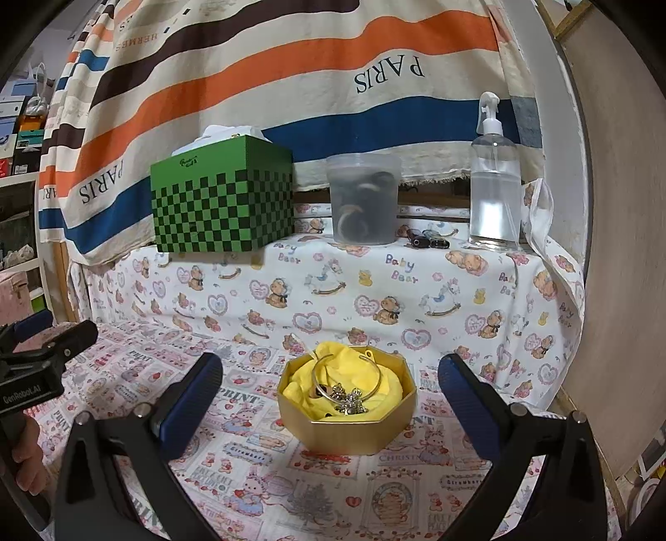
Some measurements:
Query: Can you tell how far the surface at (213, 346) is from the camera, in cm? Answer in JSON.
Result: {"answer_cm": 32.9}
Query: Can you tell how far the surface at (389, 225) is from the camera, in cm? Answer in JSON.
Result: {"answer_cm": 28.6}
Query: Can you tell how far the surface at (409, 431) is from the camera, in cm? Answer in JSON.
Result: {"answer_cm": 18.5}
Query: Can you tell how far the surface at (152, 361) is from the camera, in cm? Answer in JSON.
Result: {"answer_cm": 27.1}
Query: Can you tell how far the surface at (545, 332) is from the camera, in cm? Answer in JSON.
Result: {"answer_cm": 23.5}
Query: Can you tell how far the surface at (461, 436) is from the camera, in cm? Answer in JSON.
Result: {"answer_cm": 17.3}
